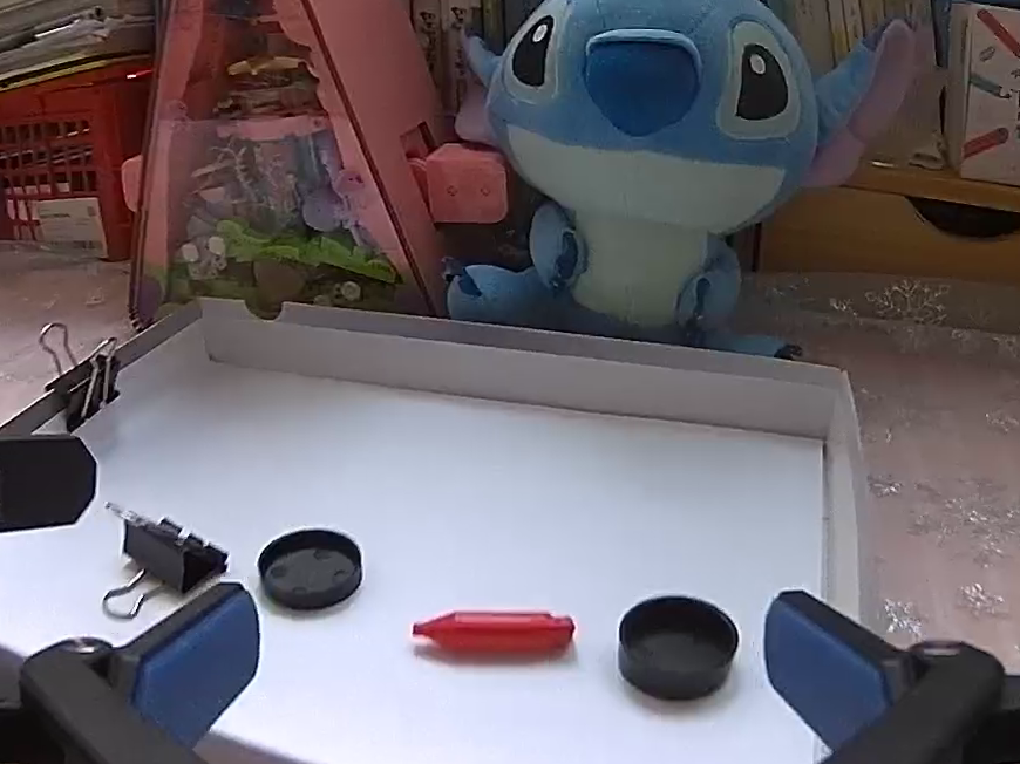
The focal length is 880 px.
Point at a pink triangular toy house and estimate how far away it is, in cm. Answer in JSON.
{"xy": [285, 109], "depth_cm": 40.0}
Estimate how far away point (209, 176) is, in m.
0.422
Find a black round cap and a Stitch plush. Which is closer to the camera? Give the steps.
Black round cap: at (311, 568), depth ≈ 26.9 cm
Stitch plush: at (637, 132), depth ≈ 34.2 cm
Compare the depths: 26.9 < 34.2
Answer: black round cap
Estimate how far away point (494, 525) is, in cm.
29.9
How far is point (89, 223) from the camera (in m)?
0.541
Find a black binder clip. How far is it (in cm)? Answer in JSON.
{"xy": [170, 551], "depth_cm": 26.1}
